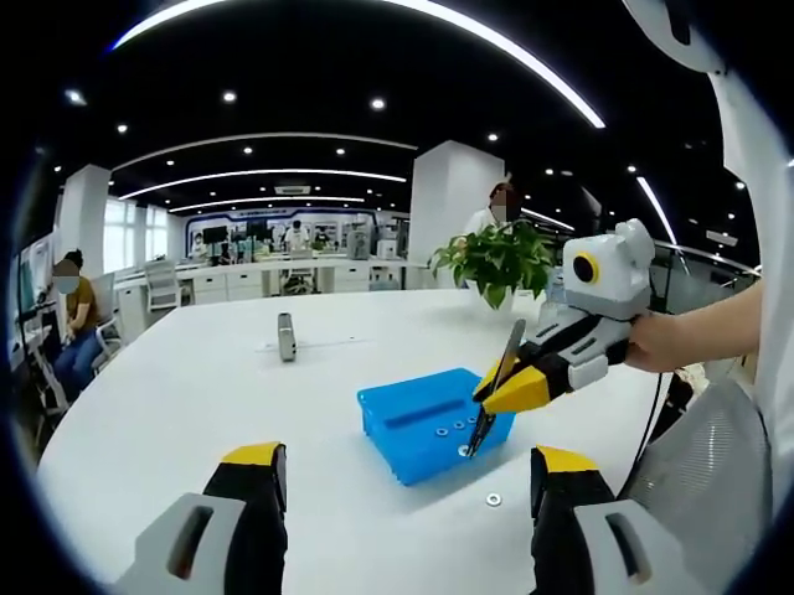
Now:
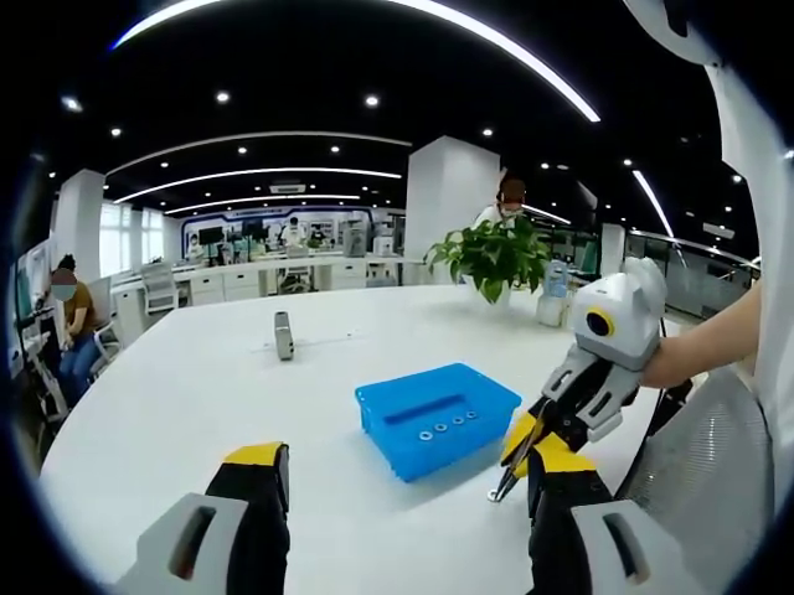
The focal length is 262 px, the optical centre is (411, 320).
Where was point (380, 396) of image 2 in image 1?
[381, 399]
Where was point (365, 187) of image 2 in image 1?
[370, 190]
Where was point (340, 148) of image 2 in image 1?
[345, 150]
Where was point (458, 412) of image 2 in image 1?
[459, 416]
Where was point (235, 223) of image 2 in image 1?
[239, 223]
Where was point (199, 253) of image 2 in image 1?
[202, 252]
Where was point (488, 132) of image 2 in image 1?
[493, 137]
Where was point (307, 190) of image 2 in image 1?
[311, 191]
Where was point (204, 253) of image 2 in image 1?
[207, 252]
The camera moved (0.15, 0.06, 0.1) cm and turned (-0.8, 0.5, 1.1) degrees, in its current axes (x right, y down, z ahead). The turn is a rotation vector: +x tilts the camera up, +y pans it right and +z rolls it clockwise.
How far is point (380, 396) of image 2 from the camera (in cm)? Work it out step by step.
Same point in image 1: (381, 399)
Lens distortion: small
Without the rotation = (381, 399) rotated by (0.8, -0.5, -1.1) degrees = (380, 396)
Parallax in x = 380 − 380 = 0 px, too small to triangulate
Estimated depth ≈ 30.7 cm
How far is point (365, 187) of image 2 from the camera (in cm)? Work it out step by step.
Same point in image 1: (370, 190)
Lens distortion: too large to triangulate
Estimated depth ≈ 485.2 cm
